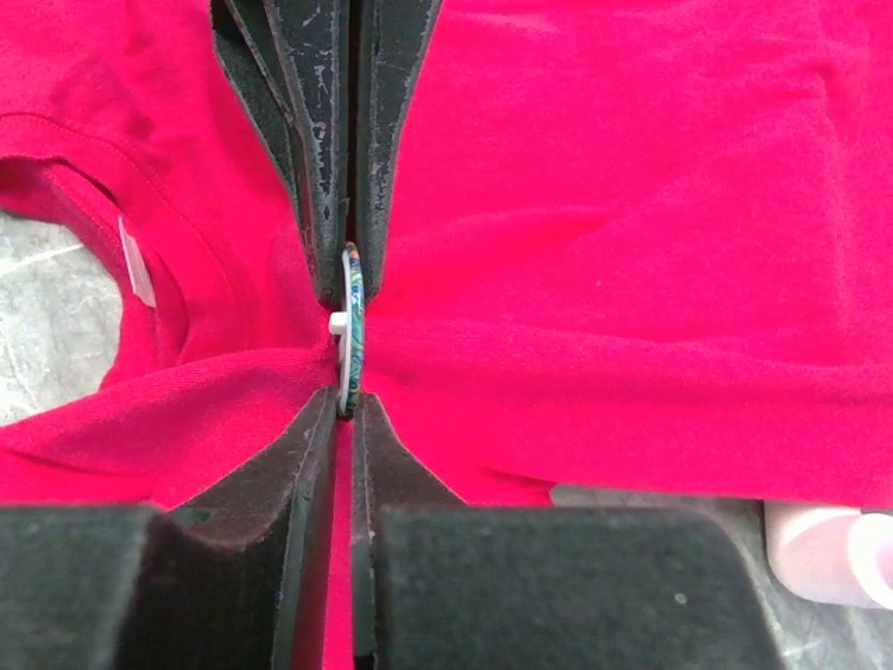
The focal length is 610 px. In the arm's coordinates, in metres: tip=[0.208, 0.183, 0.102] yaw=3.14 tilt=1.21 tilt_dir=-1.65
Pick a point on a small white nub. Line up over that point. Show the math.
Small white nub: at (338, 324)
Where the gripper would land: (307, 457)
Error right in the picture ≈ -0.004 m
Error up in the picture ≈ 0.015 m
Picture right, in the arm's axes = (cos(yaw), sin(yaw)) = (cos(3.14), sin(3.14)) = (-1.000, 0.002)
Picture up, in the arm's axes = (-sin(yaw), cos(yaw)) = (-0.002, -1.000)
Move = error right × picture right + error up × picture up = -0.004 × (-1.000, 0.002) + 0.015 × (-0.002, -1.000) = (0.004, -0.015) m
Target = tip + move = (0.208, 0.183) + (0.004, -0.015) = (0.212, 0.168) m
Length of the move = √(0.004² + (-0.015)²) = 0.016 m
Lined up before moving (within 0.02 m)? 0.016 < 0.02, so yes
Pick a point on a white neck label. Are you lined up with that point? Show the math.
White neck label: at (134, 261)
Where the gripper would land: (307, 457)
Error right in the picture ≈ -0.067 m
Error up in the picture ≈ 0.065 m
Picture right, in the arm's axes = (cos(yaw), sin(yaw)) = (cos(3.14), sin(3.14)) = (-1.000, 0.002)
Picture up, in the arm's axes = (-sin(yaw), cos(yaw)) = (-0.002, -1.000)
Move = error right × picture right + error up × picture up = -0.067 × (-1.000, 0.002) + 0.065 × (-0.002, -1.000) = (0.067, -0.065) m
Target = tip + move = (0.208, 0.183) + (0.067, -0.065) = (0.275, 0.118) m
Length of the move = √(0.067² + (-0.065)²) = 0.093 m
Lined up (within 0.02 m)? 0.093 ≥ 0.02, so no
